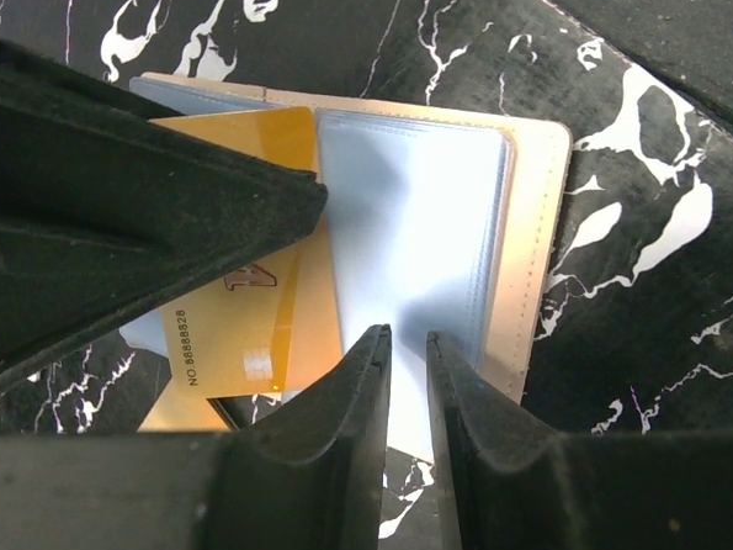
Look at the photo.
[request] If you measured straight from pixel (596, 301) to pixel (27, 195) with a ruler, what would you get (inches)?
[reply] 5.0 in
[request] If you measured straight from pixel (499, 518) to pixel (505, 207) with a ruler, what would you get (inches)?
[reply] 4.0 in
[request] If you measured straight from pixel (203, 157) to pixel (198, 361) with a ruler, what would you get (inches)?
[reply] 3.5 in
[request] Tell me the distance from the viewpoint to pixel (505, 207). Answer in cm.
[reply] 13.7 cm
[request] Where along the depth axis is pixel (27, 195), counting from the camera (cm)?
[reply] 10.3 cm
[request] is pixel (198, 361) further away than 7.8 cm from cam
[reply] Yes
